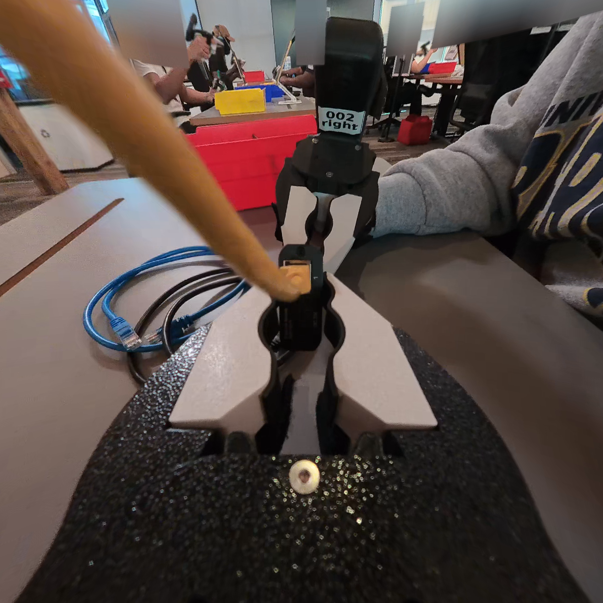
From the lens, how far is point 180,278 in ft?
0.97

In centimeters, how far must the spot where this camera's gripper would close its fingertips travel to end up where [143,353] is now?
16.0

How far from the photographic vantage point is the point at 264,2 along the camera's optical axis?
4.69m

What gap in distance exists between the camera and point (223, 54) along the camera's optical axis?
80.08 inches

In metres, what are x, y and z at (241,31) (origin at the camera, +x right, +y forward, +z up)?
(-1.175, 4.918, 5.248)

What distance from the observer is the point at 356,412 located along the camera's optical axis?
2.65 inches

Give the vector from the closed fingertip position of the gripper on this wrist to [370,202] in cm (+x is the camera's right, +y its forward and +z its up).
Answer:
(5.9, 6.6, 7.0)

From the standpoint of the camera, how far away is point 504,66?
1.78m

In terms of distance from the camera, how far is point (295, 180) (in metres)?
0.23

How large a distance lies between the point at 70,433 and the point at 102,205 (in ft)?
1.62

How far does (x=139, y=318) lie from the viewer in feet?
0.81

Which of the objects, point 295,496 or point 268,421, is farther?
point 268,421

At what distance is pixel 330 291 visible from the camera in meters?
0.12

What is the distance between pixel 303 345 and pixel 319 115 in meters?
0.21

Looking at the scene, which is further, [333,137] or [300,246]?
[333,137]

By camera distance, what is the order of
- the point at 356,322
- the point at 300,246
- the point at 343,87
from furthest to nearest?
1. the point at 343,87
2. the point at 300,246
3. the point at 356,322

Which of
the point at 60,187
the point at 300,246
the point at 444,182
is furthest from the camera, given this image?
the point at 60,187

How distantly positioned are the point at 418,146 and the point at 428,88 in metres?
0.74

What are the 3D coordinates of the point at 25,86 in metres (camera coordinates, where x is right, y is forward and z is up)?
(-3.791, 3.476, 2.949)

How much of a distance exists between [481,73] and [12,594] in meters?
3.00

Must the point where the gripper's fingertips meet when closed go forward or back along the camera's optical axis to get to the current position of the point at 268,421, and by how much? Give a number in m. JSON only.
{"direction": "back", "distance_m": 0.076}

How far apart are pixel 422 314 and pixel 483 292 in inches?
2.87

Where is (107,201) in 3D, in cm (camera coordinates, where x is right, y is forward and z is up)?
(-39.5, 51.7, 20.5)

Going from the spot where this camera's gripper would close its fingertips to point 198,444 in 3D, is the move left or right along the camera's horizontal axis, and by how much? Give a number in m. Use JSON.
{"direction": "left", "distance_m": 0.024}

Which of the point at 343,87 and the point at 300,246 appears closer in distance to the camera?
the point at 300,246

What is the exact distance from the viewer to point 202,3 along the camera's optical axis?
474.9 centimetres

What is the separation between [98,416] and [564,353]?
34.2cm
